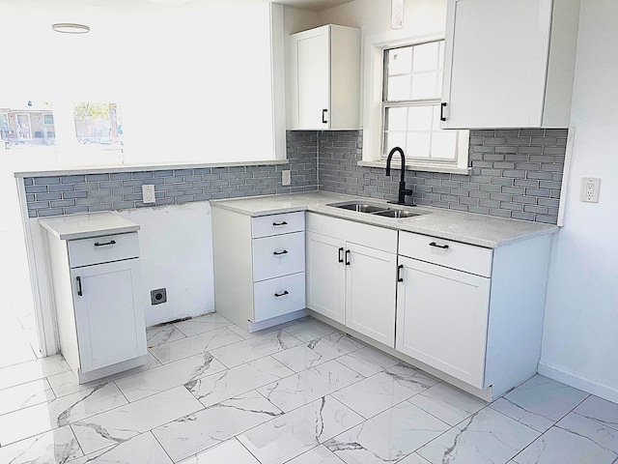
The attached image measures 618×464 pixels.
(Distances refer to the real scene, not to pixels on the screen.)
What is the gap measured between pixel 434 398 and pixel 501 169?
1328 mm

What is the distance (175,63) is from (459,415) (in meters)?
3.87

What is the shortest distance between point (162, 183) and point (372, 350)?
1798mm

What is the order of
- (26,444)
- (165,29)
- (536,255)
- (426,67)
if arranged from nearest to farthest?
(26,444) < (536,255) < (426,67) < (165,29)

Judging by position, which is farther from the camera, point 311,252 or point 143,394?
point 311,252

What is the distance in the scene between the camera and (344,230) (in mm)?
2977

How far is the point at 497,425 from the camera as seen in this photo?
85.7 inches

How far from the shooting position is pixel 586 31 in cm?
225

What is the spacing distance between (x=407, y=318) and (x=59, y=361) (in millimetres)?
2094

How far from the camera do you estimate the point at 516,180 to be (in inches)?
104

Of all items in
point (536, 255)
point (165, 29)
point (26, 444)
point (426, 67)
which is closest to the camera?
point (26, 444)

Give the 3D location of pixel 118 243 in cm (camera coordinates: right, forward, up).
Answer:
(-102, 251, -6)

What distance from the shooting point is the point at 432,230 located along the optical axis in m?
2.41

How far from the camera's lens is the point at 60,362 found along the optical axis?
281cm

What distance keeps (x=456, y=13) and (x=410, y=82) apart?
0.88m

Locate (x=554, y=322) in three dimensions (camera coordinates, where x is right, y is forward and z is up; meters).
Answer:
(1.34, 2.56, -0.49)

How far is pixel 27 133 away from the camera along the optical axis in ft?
15.1

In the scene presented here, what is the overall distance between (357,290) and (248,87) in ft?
6.56

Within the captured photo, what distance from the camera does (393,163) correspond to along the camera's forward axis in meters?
3.33

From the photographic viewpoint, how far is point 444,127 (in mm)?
2559

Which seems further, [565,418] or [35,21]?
[35,21]

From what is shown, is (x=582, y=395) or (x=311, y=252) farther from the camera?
(x=311, y=252)

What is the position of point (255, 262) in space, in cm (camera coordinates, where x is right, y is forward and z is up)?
(-35, 308, -20)
